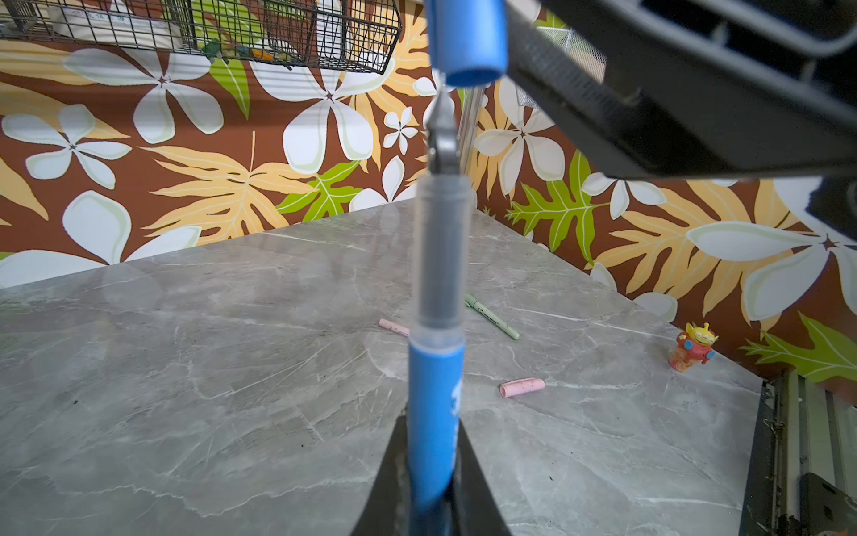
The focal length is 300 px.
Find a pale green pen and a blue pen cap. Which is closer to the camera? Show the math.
Pale green pen: at (477, 306), depth ~ 47.7 cm
Blue pen cap: at (468, 51), depth ~ 5.3 cm
Compare the depths: 5.3 < 47.7
Closer: blue pen cap
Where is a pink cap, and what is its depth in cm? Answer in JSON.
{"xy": [522, 386], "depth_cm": 36.9}
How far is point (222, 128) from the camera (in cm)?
45.7
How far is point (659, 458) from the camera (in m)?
0.34
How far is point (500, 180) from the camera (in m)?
0.78
